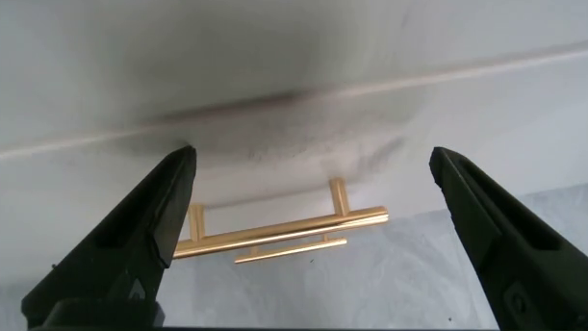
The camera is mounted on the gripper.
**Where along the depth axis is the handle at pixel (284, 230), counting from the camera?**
It's roughly 8.9 in from the lens.

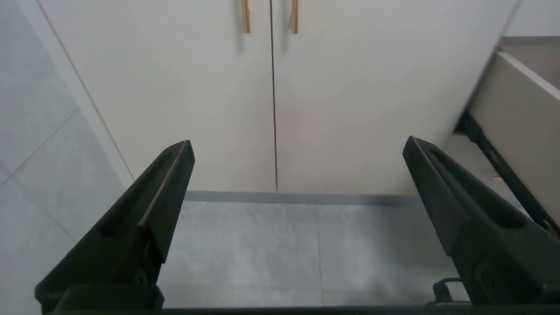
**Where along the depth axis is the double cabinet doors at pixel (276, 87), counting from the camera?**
It's roughly 23.7 in from the lens.

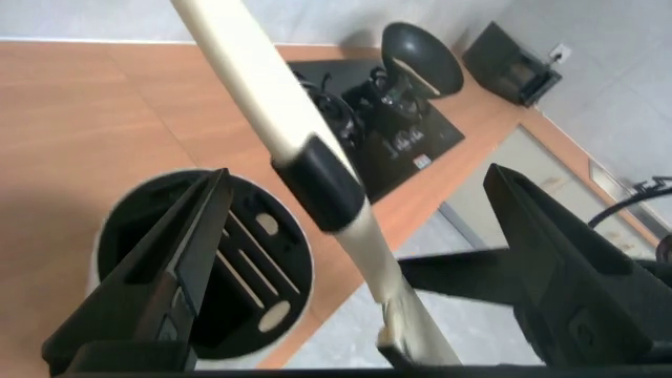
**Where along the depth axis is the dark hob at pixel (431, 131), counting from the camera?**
It's roughly 38.2 in from the lens.

